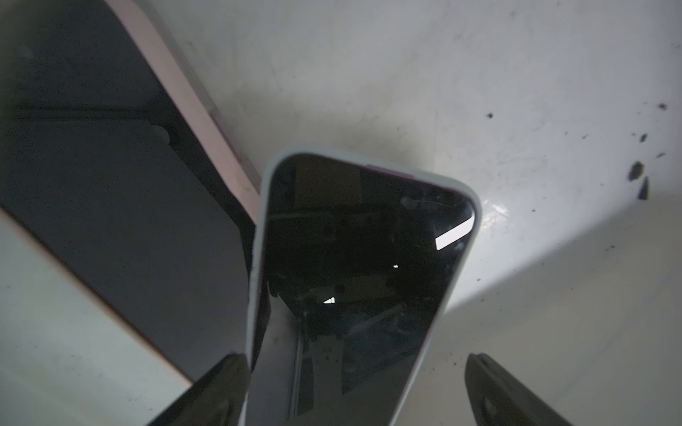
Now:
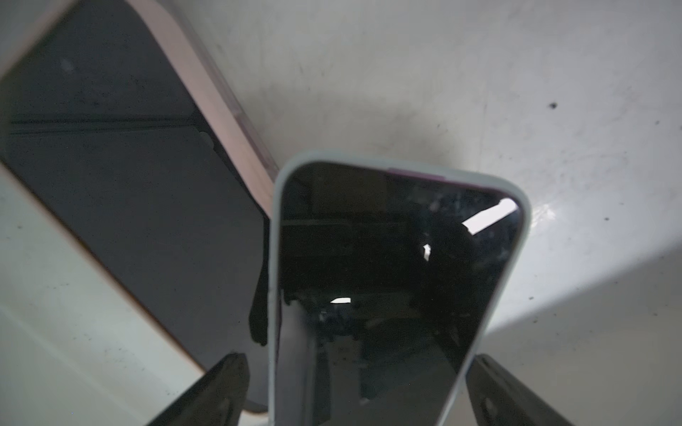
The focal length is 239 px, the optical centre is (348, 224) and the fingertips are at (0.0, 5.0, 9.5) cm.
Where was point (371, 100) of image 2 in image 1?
[339, 102]
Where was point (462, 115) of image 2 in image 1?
[417, 120]
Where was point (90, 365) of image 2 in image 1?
[37, 376]
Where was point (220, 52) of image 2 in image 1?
[191, 48]
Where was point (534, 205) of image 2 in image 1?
[481, 201]
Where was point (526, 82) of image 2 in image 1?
[467, 94]
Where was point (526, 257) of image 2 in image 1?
[477, 246]
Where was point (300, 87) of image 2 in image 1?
[272, 87]
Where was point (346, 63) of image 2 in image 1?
[315, 68]
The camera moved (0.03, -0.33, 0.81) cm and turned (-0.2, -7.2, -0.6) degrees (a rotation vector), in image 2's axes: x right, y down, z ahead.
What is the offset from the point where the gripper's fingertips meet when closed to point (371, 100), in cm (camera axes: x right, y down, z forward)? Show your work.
Same point in image 1: (339, 102)
Lens distortion: small
With the camera's turn undone = (339, 102) rotated by (0.2, 7.2, 0.6) degrees = (370, 101)
Shift in x = 370 − 371 = -1 px, too small to triangulate
Depth ≈ 8.2 cm
Right of the camera ≈ 0.8 cm
Down from the camera ≈ -4.0 cm
Offset = (right, down, depth) − fingertips = (0.8, -4.0, 8.2) − (0.0, 5.0, 9.5) = (0.8, -9.0, -1.3) cm
Between the fingers? no
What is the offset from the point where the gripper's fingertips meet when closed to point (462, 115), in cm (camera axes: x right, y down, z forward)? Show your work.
Same point in image 1: (417, 120)
Lens distortion: small
With the camera's turn undone = (417, 120) rotated by (0.2, 7.2, 0.6) degrees = (452, 115)
Shift in x = 452 − 462 = -10 px
Pixels from centre = 452 − 348 = 104 px
Depth = (focal length × move right − pixels from centre × move ahead) ÷ shift = (239 × 0.03 − 104 × 0.81) ÷ (-10) = (7.17 − 84.24) ÷ (-10) = -77.07 ÷ (-10) = 7.7 cm
Right of the camera ≈ 3.6 cm
Down from the camera ≈ -3.3 cm
Offset = (right, down, depth) − fingertips = (3.6, -3.3, 7.7) − (0.0, 5.0, 9.5) = (3.6, -8.3, -1.8) cm
Between the fingers? no
